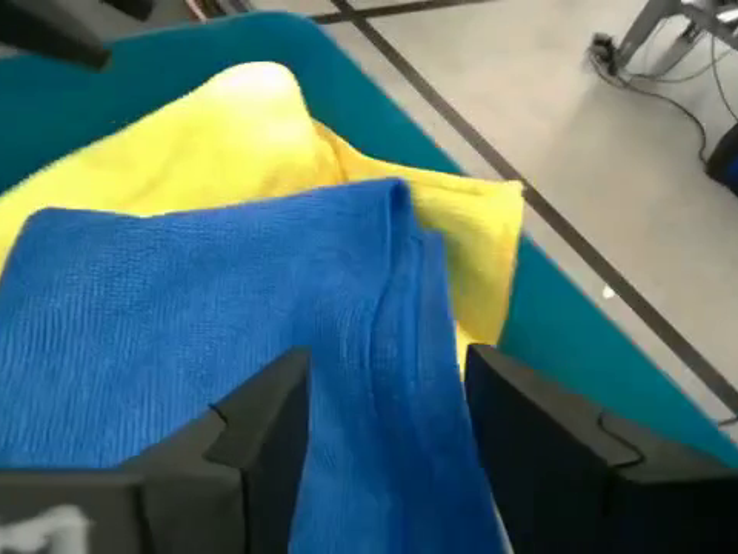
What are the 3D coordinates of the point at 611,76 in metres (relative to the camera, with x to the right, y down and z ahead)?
(1.064, -0.885, 2.254)

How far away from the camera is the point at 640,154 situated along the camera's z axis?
1.948 meters

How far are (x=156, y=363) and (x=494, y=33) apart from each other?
7.972 ft

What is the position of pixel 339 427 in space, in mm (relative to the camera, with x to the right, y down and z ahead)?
(-8, 41, 136)

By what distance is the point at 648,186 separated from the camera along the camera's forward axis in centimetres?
184.1

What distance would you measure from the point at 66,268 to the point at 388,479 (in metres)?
0.108

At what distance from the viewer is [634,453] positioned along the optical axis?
0.063 meters

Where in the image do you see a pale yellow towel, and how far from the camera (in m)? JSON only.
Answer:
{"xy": [200, 140], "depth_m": 0.182}

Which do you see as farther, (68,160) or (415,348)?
(68,160)

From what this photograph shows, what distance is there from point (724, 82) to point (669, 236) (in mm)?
1105

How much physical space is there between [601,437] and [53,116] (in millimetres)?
196

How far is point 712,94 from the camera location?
7.650ft

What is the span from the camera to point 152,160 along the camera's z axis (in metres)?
0.180

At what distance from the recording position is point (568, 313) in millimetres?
167

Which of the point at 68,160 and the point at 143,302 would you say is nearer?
the point at 143,302

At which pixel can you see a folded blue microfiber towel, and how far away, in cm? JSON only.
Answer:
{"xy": [185, 339], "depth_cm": 13.7}

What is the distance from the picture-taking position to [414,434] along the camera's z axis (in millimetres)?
130

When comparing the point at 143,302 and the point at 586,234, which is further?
the point at 586,234

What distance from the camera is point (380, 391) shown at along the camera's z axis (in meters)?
0.137
